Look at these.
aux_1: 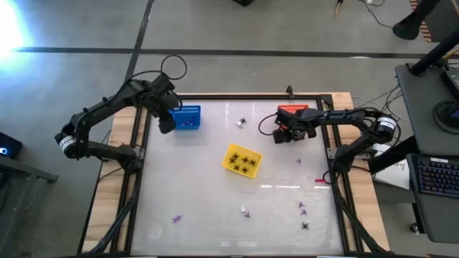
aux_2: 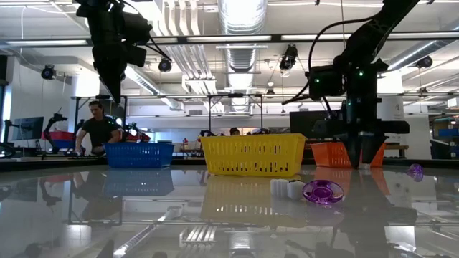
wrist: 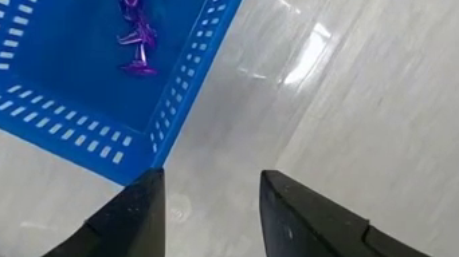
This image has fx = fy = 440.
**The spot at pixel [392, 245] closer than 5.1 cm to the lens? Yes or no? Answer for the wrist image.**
no

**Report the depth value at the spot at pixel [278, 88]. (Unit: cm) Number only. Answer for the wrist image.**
26.3

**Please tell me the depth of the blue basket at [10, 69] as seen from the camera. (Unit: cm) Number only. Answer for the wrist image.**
23.1

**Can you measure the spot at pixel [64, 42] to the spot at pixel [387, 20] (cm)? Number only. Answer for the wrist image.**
18.7

